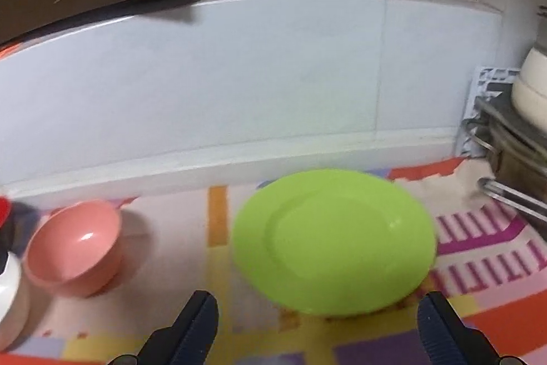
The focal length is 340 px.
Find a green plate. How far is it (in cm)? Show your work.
Position in the image: (334, 241)
Endpoints: (230, 242), (436, 242)
Apparent size = 436 - 230 = 206 px
Physical size ~ 21.5 cm
Distance from the camera = focal length * physical size / apparent size = 340 * 21.5 / 206 = 35.5 cm
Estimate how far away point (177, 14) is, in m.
0.306
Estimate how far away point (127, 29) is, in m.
0.299
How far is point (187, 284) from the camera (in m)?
0.323
